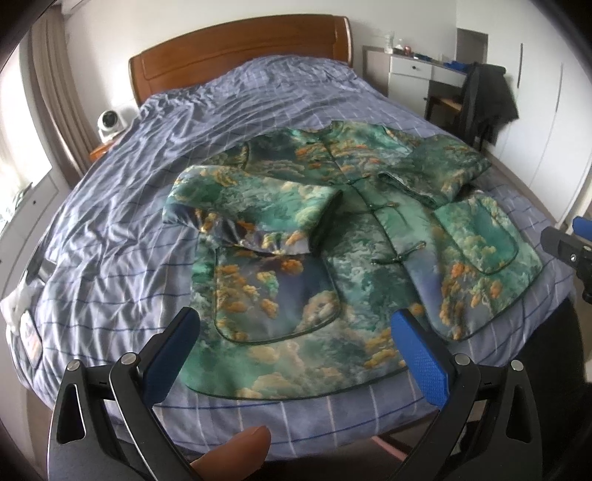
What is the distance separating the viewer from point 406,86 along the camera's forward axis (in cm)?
135.8

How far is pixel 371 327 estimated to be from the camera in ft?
0.716

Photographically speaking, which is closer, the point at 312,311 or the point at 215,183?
the point at 312,311

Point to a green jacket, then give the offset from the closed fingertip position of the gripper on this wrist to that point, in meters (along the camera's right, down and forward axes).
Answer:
(354, 237), offset (0.080, -0.045, 0.163)

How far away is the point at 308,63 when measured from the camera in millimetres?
1206

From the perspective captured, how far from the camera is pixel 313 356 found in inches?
8.09

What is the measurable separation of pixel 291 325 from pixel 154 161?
66.8cm

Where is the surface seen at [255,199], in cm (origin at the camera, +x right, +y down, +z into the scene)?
(-6.2, -7.2, 35.2)

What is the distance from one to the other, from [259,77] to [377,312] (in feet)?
4.967

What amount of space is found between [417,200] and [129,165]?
853 mm

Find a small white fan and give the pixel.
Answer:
(108,124)

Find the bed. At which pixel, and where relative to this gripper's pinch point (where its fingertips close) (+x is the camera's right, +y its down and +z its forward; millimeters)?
[229, 99], offset (-378, -888, 964)

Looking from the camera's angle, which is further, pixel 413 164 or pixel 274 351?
pixel 413 164

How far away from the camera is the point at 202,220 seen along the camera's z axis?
299mm

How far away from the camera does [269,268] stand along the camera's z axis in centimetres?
27.0

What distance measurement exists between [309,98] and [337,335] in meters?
1.049

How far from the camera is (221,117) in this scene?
818mm

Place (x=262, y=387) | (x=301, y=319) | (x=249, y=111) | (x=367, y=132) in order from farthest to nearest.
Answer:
(x=249, y=111) → (x=367, y=132) → (x=301, y=319) → (x=262, y=387)

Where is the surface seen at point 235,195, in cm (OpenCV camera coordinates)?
(-9.6, -8.1, 35.9)

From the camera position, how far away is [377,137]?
512 millimetres
